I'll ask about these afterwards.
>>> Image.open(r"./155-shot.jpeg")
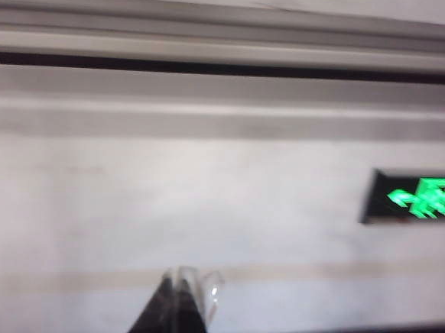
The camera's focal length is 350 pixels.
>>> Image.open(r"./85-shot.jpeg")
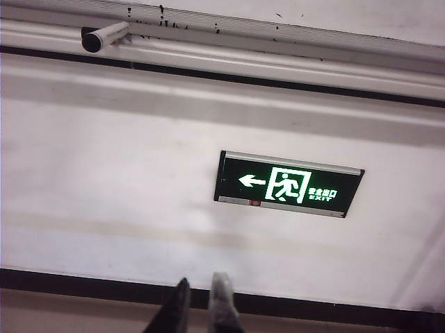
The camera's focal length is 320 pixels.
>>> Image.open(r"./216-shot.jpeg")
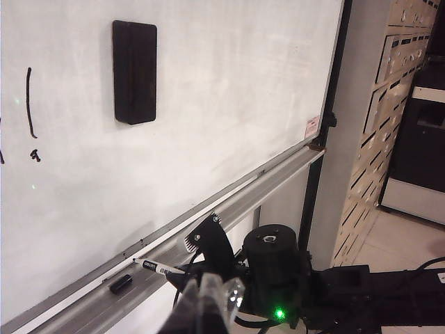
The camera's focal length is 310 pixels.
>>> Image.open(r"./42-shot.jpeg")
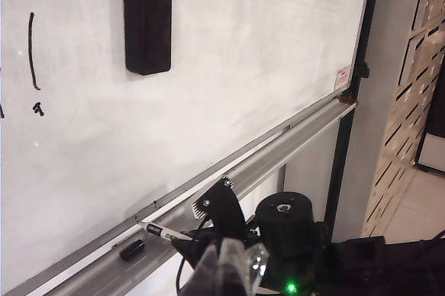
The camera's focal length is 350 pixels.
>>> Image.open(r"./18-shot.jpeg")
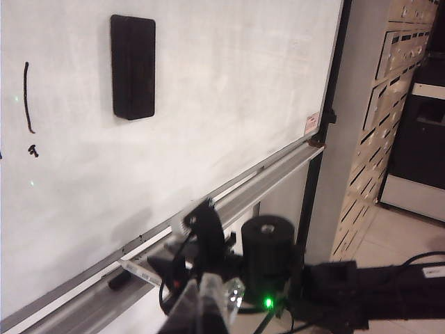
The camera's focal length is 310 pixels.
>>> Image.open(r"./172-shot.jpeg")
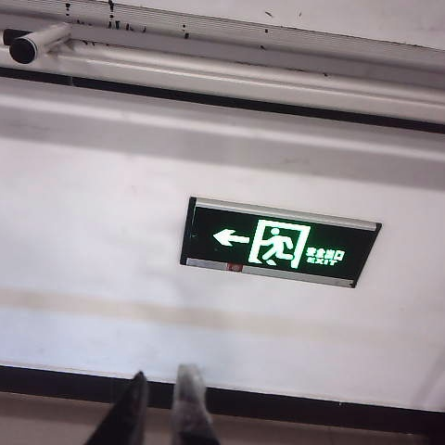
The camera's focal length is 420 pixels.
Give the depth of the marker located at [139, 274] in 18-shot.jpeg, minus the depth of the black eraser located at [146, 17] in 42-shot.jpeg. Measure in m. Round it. 0.10
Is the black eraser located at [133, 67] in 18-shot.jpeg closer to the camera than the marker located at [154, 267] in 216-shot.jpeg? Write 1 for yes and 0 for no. 1
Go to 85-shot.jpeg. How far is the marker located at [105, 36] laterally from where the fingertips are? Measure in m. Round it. 0.11 left
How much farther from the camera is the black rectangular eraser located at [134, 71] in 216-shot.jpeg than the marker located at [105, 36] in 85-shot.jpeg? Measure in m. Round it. 0.09
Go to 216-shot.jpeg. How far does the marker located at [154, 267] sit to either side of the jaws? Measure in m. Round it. 0.11 left
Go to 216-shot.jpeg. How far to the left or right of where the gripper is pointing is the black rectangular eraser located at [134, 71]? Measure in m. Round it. 0.11 left
